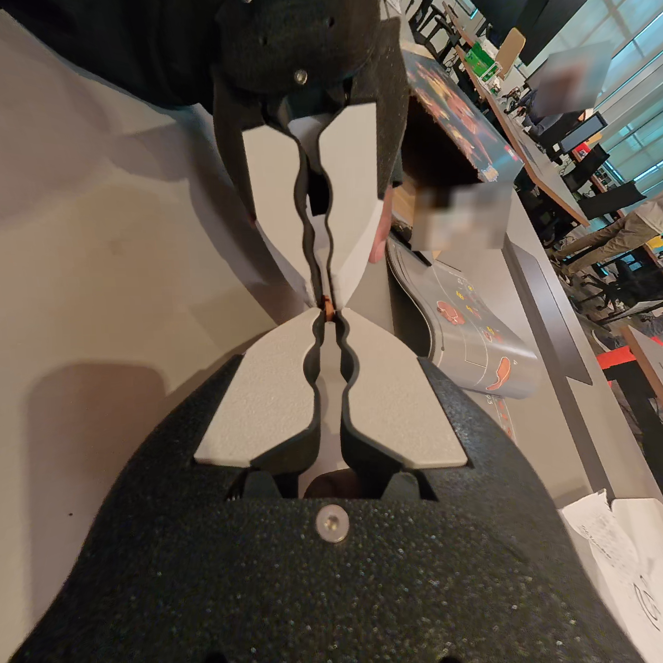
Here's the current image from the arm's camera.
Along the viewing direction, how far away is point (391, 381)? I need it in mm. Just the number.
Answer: 86
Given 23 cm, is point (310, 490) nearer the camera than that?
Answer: Yep.
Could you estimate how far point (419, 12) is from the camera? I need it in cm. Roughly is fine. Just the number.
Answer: 300
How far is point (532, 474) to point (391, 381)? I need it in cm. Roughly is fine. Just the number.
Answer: 4
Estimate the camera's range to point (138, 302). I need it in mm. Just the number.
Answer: 148
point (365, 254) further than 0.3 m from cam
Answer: Nope.
